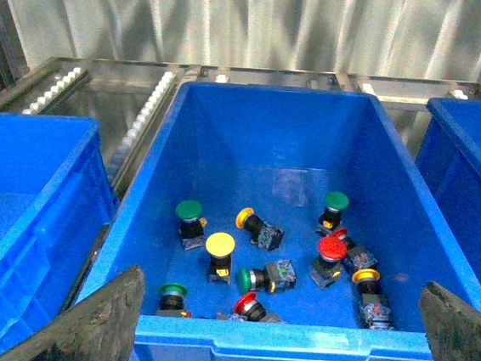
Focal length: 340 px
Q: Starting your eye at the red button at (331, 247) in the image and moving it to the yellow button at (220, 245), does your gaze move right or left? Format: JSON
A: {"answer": "left"}
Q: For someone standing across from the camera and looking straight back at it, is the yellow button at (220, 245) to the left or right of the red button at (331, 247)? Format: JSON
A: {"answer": "right"}
